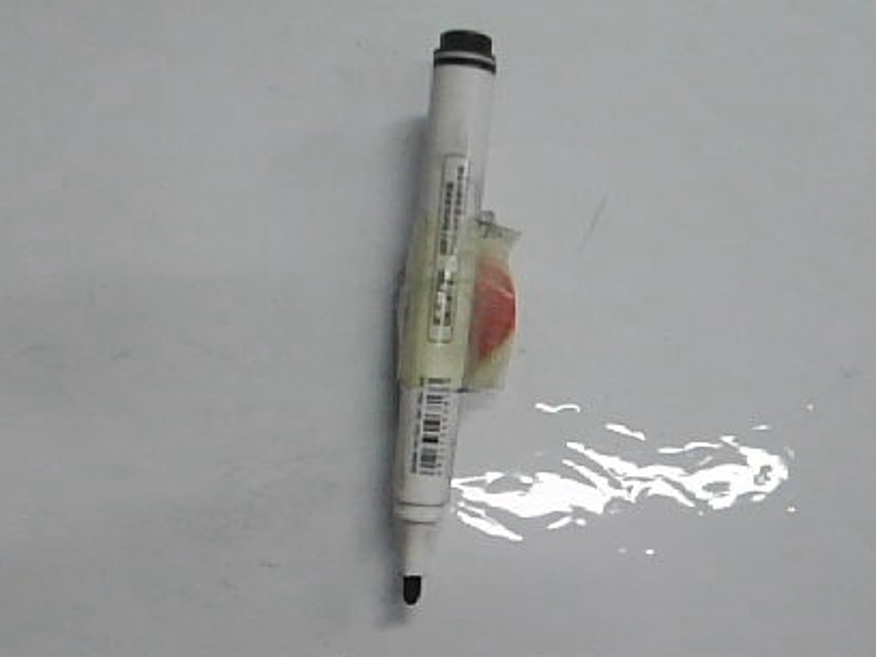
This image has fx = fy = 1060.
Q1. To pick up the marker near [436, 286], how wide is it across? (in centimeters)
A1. Roughly 1.7 cm

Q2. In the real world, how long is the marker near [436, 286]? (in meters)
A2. Roughly 0.136 m

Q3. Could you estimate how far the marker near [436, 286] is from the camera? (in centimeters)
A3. Roughly 25.1 cm

